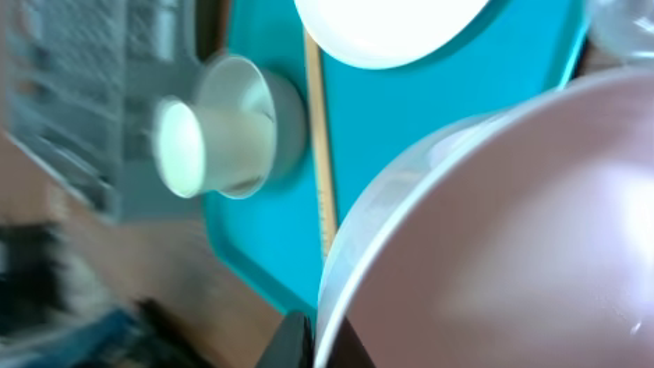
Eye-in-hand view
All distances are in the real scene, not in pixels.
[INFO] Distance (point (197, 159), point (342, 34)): 6 inches
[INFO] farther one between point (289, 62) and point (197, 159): Point (289, 62)
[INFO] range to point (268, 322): 17 inches
